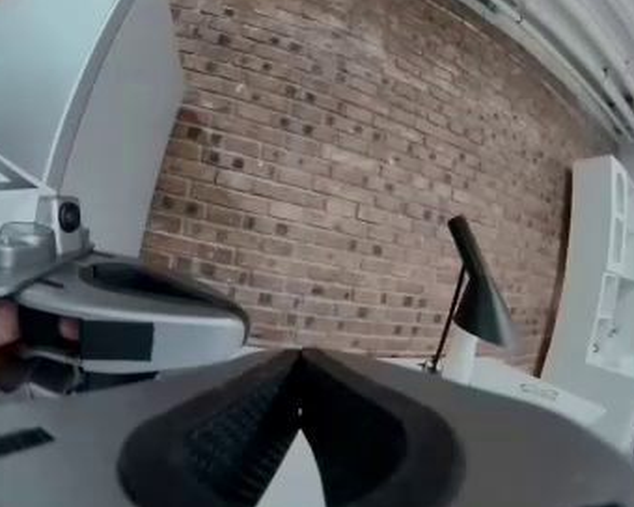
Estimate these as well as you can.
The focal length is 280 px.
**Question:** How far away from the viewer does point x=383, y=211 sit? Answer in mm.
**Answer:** 1016 millimetres from the camera.

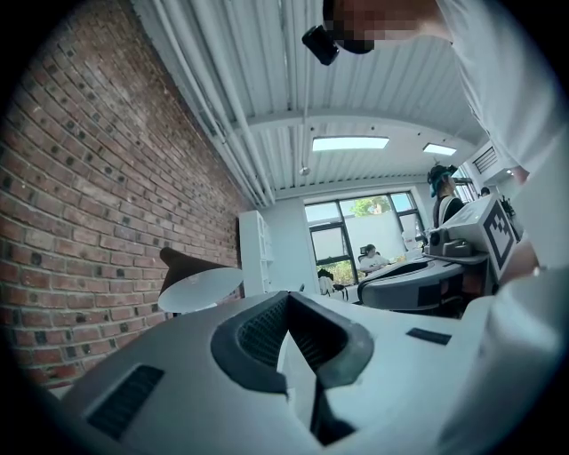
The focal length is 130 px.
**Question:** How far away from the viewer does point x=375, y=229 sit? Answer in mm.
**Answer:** 3109 millimetres from the camera.

